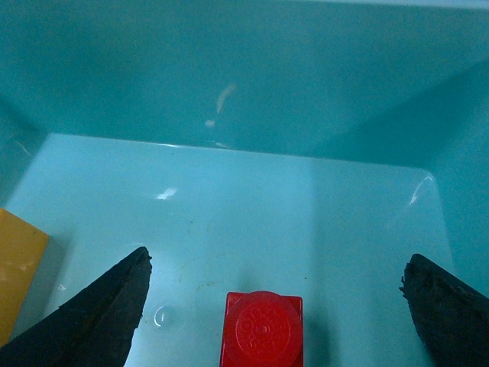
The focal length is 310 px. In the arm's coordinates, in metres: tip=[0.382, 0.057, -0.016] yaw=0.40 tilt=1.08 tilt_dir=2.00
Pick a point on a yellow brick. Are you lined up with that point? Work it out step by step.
Yellow brick: at (16, 268)
Spot straight below the gripper: (272, 303)
Error right in the image ≈ -0.128 m
Error up in the image ≈ 0.012 m
Image right, in the arm's axes = (cos(yaw), sin(yaw)) = (cos(0.40), sin(0.40)) = (0.921, 0.389)
Image up, in the arm's axes = (-sin(yaw), cos(yaw)) = (-0.389, 0.921)
Move = error right × image right + error up × image up = -0.128 × (0.921, 0.389) + 0.012 × (-0.389, 0.921) = (-0.123, -0.039) m
New position = tip + move = (0.382, 0.057) + (-0.123, -0.039) = (0.259, 0.018) m
Distance to move = √((-0.123)² + (-0.039)²) = 0.129 m
Lined up (within 0.02 m)? 0.129 ≥ 0.02, so no
